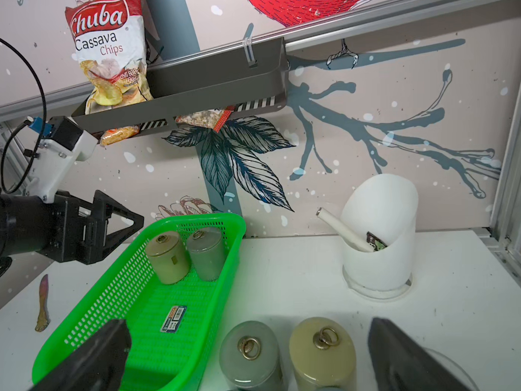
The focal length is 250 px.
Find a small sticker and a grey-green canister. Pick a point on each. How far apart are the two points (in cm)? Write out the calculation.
Small sticker: at (171, 324), depth ≈ 48.7 cm
Grey-green canister: at (251, 367), depth ≈ 30.6 cm
Difference in the image plane ≈ 15.7 cm
Depth difference = 48.7 - 30.6 = 18.1 cm
Straight-line distance = √(difference in the image plane² + depth difference²) = √(15.7² + 18.1²) = 24.0 cm
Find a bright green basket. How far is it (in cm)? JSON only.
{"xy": [168, 357], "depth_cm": 43.4}
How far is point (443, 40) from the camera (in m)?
0.453
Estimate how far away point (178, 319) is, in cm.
49.2
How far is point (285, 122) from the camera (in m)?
0.580
